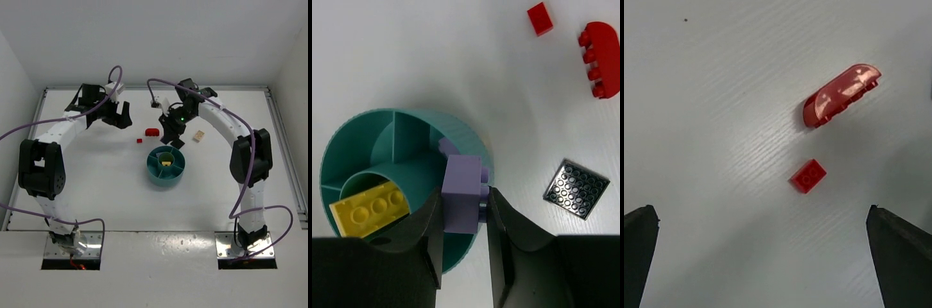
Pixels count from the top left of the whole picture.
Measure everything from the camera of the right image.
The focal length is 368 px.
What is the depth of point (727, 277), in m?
0.280
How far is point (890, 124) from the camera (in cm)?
31.2
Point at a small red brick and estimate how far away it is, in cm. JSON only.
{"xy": [808, 175], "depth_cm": 28.9}
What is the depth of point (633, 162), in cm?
27.1
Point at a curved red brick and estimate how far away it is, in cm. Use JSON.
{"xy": [841, 94], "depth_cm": 27.4}
